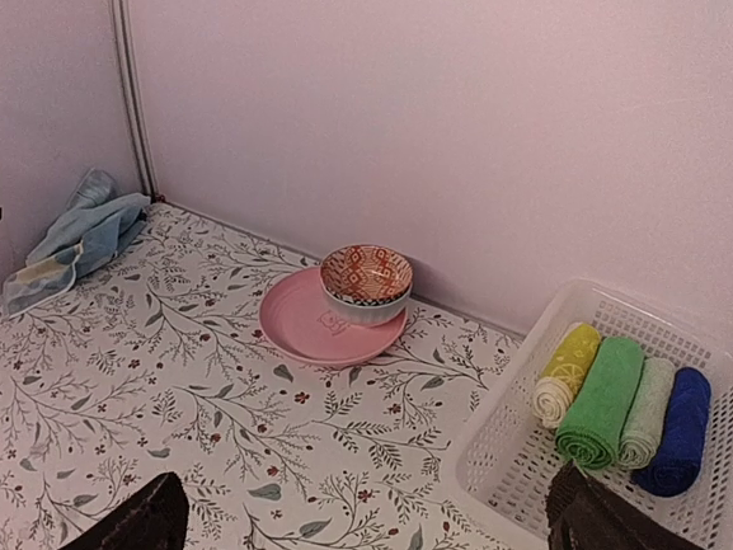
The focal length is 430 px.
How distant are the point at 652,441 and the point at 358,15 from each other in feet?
1.900

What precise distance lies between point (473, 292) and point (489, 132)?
22.9cm

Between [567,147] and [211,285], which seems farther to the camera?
[211,285]

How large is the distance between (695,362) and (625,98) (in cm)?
32.5

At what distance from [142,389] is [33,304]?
0.334 meters

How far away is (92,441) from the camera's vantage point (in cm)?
40.7

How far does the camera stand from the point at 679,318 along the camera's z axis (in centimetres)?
44.0

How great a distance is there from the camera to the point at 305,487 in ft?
1.280

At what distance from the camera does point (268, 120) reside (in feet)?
2.081

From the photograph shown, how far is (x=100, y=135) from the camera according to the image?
0.771 metres

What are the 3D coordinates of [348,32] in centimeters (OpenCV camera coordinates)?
(-2.2, -30.6, 48.9)

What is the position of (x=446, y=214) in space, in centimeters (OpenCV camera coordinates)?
(10.4, -8.0, 55.6)

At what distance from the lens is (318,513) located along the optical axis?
36.7 cm

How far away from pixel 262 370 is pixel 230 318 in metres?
0.113

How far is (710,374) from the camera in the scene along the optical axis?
1.308 feet

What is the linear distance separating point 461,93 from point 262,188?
396mm

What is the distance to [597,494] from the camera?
0.241ft

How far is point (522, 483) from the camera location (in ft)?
1.262

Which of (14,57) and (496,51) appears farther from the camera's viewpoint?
(14,57)

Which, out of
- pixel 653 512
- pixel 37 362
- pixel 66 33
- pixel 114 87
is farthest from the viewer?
pixel 114 87

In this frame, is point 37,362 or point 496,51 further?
point 37,362

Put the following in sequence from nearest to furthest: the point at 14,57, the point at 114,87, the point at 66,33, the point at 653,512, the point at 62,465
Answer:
1. the point at 653,512
2. the point at 62,465
3. the point at 14,57
4. the point at 66,33
5. the point at 114,87

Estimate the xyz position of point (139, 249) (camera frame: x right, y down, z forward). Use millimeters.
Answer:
(-423, -48, 730)
